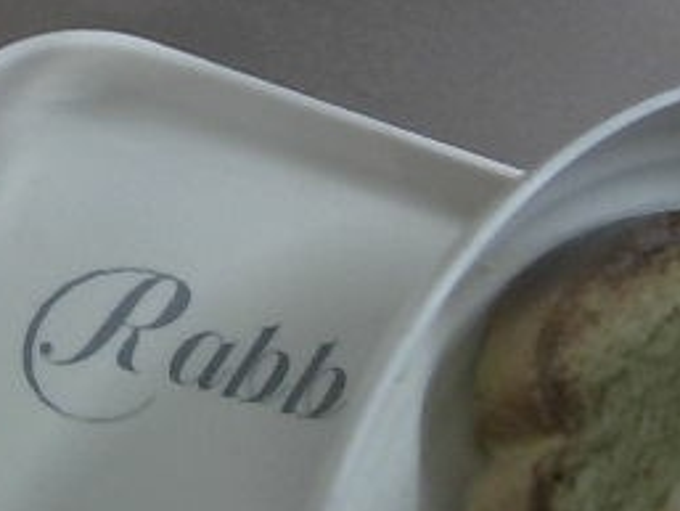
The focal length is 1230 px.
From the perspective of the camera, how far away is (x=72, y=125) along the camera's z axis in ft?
0.680

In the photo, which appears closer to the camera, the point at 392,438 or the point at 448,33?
the point at 392,438

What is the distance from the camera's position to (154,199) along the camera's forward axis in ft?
0.701

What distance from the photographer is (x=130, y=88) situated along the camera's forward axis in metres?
0.210

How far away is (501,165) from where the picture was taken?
241 mm

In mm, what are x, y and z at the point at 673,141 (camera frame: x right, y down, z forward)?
(53, -19, 207)

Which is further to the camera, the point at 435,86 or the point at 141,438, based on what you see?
the point at 435,86

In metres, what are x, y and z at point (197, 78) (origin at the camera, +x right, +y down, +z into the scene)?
(-0.025, -0.031, 0.213)

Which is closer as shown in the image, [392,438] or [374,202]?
[392,438]

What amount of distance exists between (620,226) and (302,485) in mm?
71

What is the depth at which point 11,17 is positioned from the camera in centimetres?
20.7

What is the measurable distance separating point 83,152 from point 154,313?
0.031m

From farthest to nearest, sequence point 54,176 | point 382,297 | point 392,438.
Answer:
point 382,297
point 54,176
point 392,438

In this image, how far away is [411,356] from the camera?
0.596ft

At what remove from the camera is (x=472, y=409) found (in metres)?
0.191

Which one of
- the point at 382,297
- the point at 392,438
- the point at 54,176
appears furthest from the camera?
the point at 382,297

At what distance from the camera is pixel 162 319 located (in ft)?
0.697

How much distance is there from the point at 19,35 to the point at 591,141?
97mm

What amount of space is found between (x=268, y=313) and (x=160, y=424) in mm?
28

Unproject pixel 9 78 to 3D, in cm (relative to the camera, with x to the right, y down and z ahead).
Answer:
(-5.4, -2.9, 19.5)

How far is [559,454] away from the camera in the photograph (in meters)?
0.178

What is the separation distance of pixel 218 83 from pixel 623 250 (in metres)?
0.073
